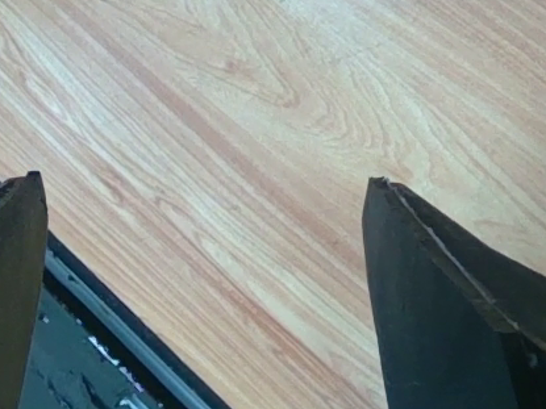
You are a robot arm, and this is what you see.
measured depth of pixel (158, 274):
40.9 centimeters
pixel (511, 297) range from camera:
9.4 centimeters
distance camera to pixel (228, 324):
39.7 centimeters
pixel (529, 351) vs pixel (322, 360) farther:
pixel (322, 360)
